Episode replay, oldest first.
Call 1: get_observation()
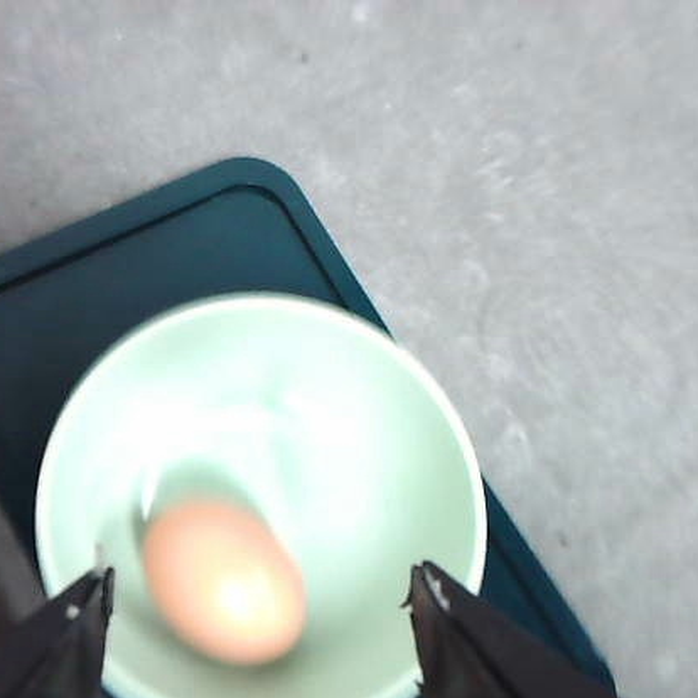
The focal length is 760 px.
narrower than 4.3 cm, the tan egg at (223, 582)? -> no
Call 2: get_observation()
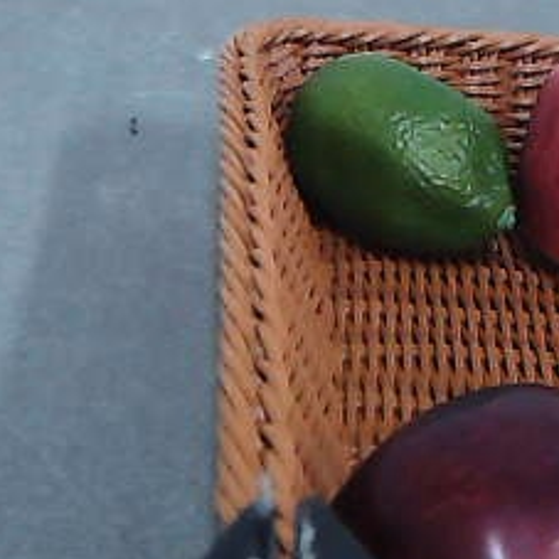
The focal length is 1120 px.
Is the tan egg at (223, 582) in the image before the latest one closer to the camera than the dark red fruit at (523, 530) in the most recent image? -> no
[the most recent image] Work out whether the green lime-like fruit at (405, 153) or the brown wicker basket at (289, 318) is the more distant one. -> green lime-like fruit
